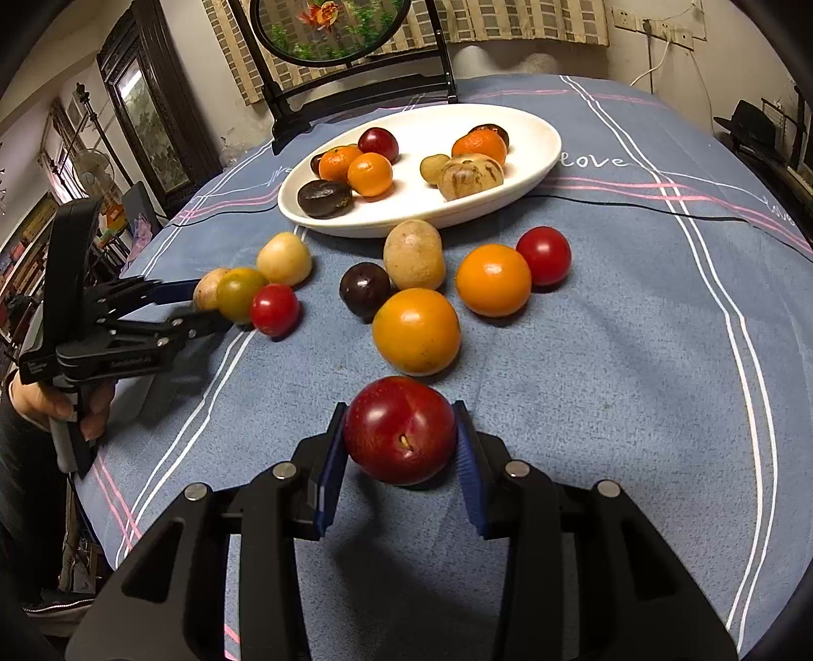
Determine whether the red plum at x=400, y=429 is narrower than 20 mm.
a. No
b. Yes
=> a
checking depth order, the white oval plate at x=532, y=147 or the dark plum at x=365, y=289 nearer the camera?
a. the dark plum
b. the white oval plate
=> a
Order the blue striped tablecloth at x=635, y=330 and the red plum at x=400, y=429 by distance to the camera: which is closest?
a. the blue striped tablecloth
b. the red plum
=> b
